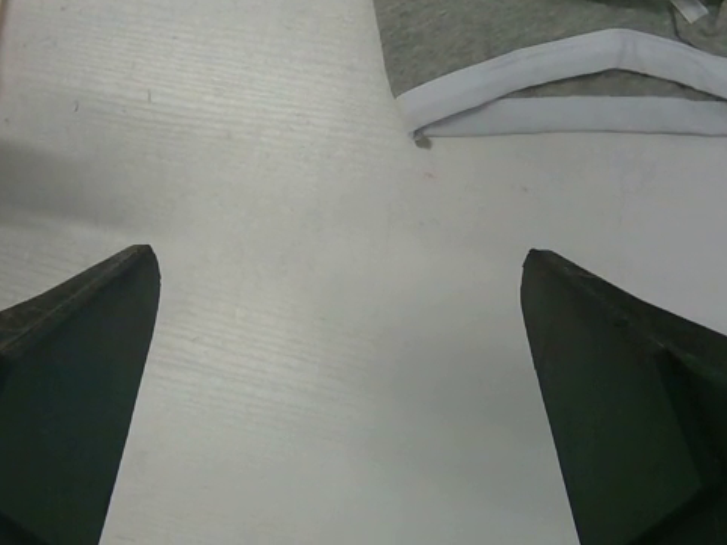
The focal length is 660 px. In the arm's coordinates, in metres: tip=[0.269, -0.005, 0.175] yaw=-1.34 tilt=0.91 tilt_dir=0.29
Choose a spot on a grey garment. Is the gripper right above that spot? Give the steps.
Grey garment: at (557, 29)
Going straight down, the gripper lands at: (371, 233)
Gap right in the image ≈ 0.088 m
Gap up in the image ≈ 0.096 m
Image right, in the arm's axes = (cos(yaw), sin(yaw)) = (cos(-1.34), sin(-1.34)) = (0.229, -0.973)
Image up, in the arm's axes = (-sin(yaw), cos(yaw)) = (0.973, 0.229)
Move = gap right × image right + gap up × image up = 0.088 × (0.229, -0.973) + 0.096 × (0.973, 0.229) = (0.114, -0.064) m
Target = tip + move = (0.269, -0.005) + (0.114, -0.064) = (0.383, -0.069) m
Length of the move = √(0.114² + (-0.064)²) = 0.131 m
Lined up (within 0.02 m)? 0.131 ≥ 0.02, so no
